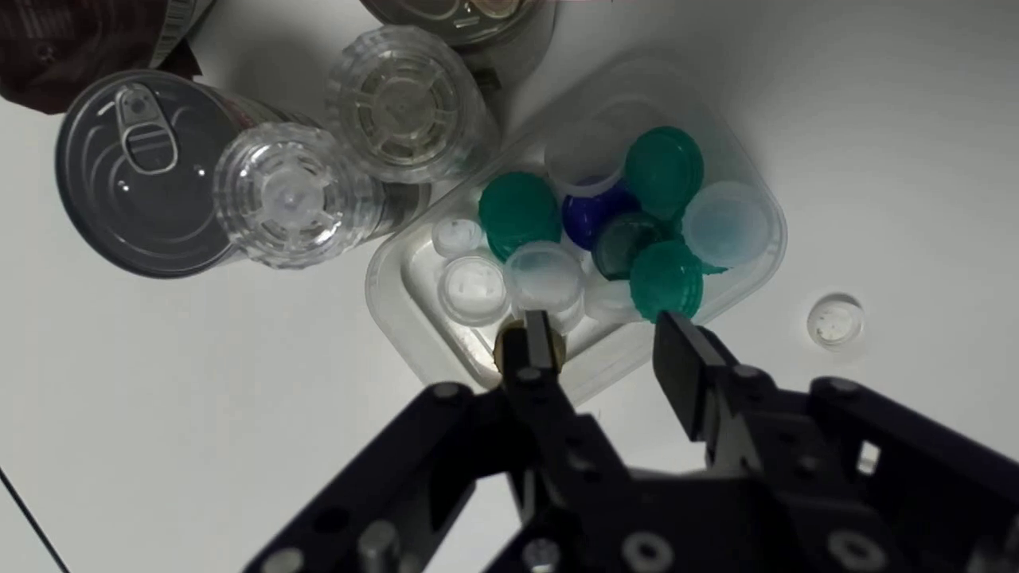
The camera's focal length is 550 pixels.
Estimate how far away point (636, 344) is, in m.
0.306
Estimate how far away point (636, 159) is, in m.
0.272
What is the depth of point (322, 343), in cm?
31.9
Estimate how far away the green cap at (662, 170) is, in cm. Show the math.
Real span ≈ 3.9 cm
Opposite edges: (637, 196), (694, 140)
Span in pixels = √((694 - 637)² + (196 - 140)²) = 80 px
Distance from the camera = focal length × real span / span in pixels = 550 × 3.9 / 80 = 26.8 cm
